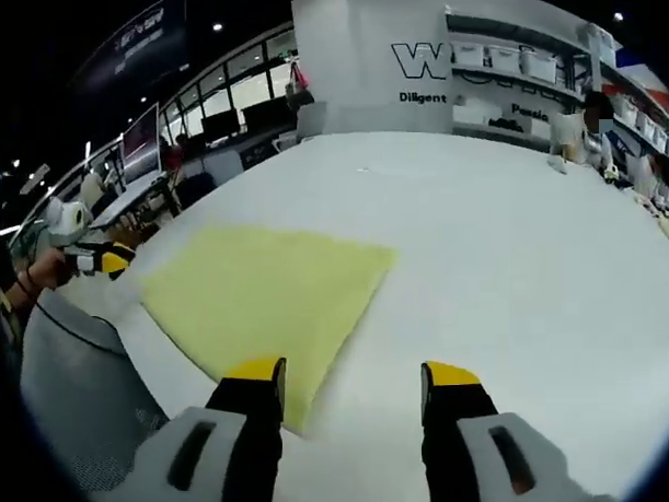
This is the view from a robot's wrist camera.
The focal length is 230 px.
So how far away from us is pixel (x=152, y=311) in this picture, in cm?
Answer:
25.2
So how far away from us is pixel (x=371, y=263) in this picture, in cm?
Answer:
26.4
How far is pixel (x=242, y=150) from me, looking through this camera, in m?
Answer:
1.985
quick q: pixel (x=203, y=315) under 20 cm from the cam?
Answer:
no
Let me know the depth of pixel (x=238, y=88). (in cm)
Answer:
324.3
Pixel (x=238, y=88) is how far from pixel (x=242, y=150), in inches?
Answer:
101.8
